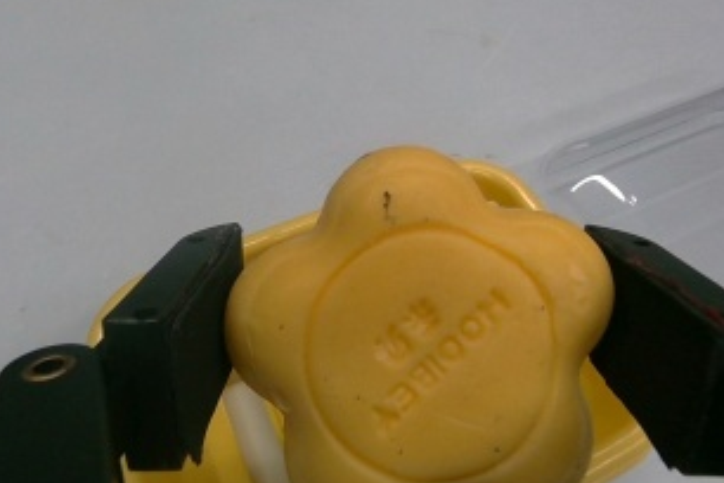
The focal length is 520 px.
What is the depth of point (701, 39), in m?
0.249
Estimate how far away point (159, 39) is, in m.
0.233
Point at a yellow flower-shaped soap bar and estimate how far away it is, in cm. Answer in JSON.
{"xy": [417, 318], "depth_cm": 6.6}
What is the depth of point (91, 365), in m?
0.064
